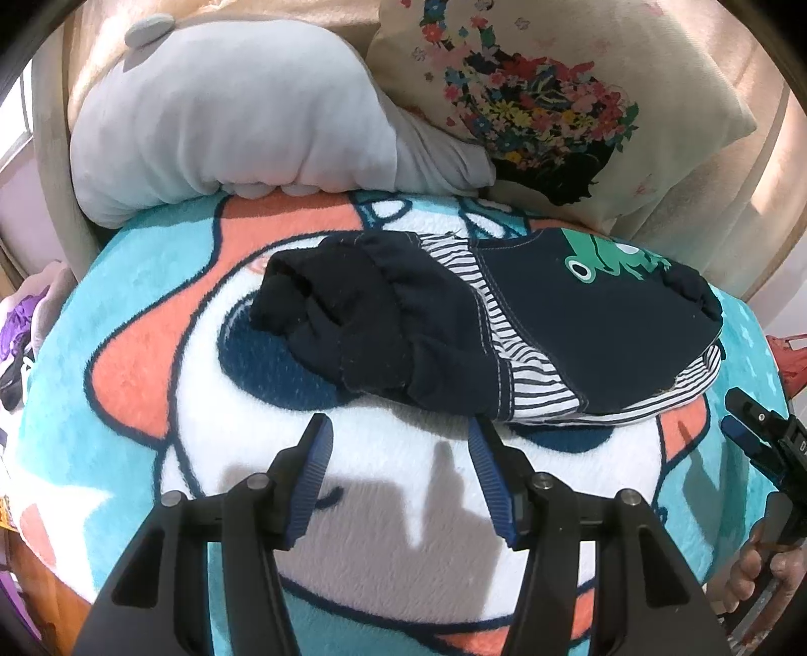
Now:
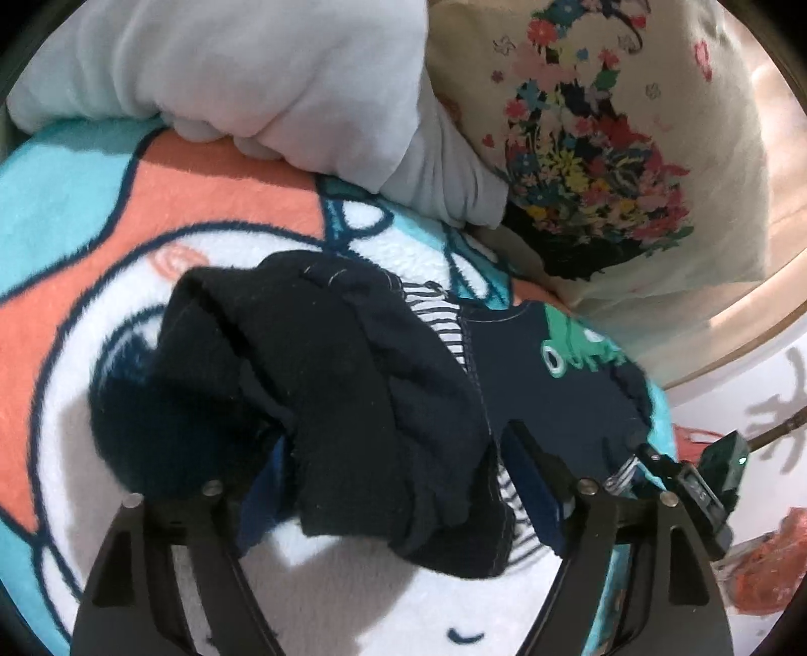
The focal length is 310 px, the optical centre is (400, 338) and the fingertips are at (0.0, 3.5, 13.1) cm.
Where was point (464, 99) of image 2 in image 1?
[419, 102]
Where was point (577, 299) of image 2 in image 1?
[602, 222]
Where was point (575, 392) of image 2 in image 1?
[620, 299]
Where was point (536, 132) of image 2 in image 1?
[473, 100]
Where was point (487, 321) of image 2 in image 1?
[501, 248]
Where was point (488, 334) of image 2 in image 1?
[503, 256]
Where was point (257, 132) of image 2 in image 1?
[295, 178]
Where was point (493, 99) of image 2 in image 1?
[435, 93]
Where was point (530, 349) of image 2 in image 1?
[553, 265]
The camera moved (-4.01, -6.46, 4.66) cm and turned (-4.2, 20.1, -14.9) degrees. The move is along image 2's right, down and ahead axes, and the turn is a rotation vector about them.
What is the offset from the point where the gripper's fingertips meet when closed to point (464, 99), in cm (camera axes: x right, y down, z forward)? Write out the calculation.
Same point in image 1: (419, 102)
Lens distortion: too large to triangulate
Depth ≈ 14.6 cm
Right of the camera ≈ 3.9 cm
Down from the camera ≈ -14.7 cm
Offset = (right, down, depth) - fingertips = (3.9, -14.7, 14.6) - (0.0, 3.5, 13.1) = (3.9, -18.2, 1.5) cm
Between the fingers? no
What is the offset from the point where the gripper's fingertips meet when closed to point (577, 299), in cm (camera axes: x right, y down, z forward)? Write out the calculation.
Same point in image 1: (602, 222)
Lens distortion: too large to triangulate
Depth ≈ 29.0 cm
Right of the camera ≈ 18.8 cm
Down from the camera ≈ -4.1 cm
Offset = (right, down, depth) - fingertips = (18.8, -4.1, 29.0) - (0.0, 3.5, 13.1) = (18.8, -7.6, 15.9) cm
Between the fingers? no
